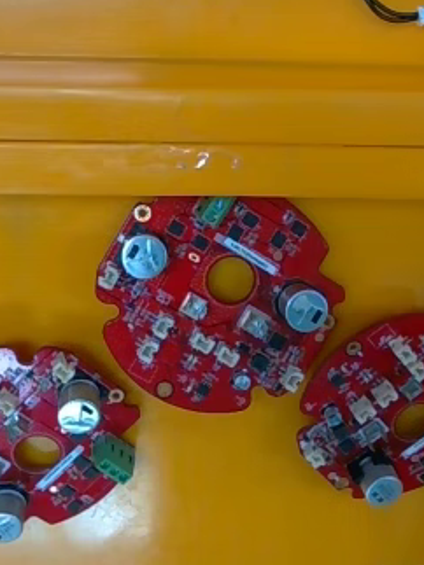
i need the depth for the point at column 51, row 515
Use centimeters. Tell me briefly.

The point at column 51, row 515 is at a depth of 30.0 centimeters.

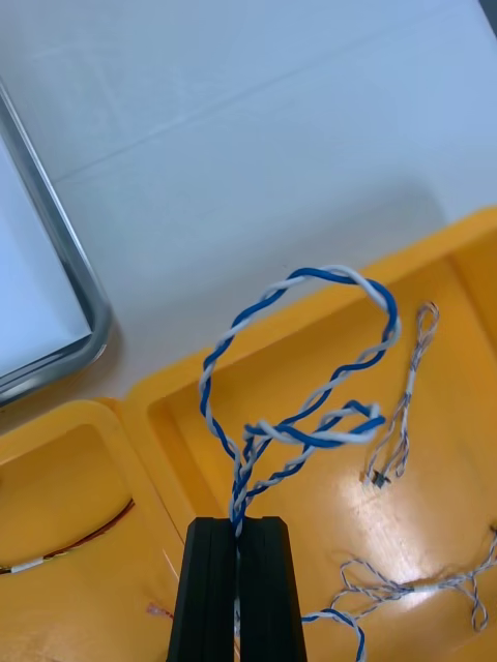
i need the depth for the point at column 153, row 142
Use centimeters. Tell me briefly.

The point at column 153, row 142 is at a depth of 32.5 centimeters.

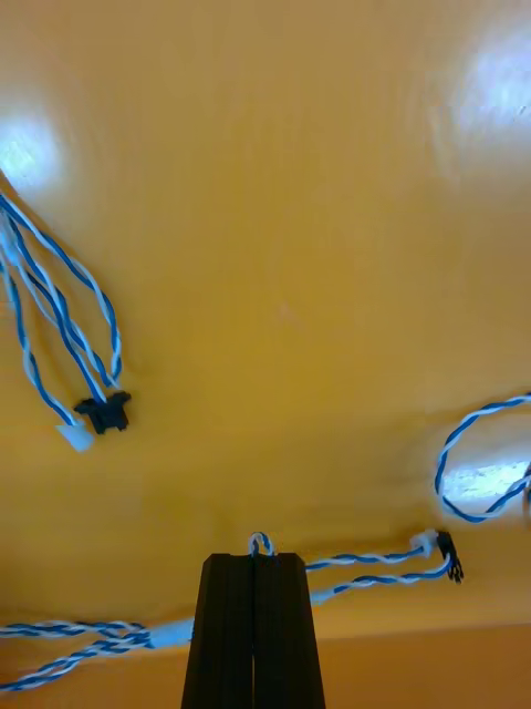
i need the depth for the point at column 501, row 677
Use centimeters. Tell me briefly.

The point at column 501, row 677 is at a depth of 14.3 centimeters.

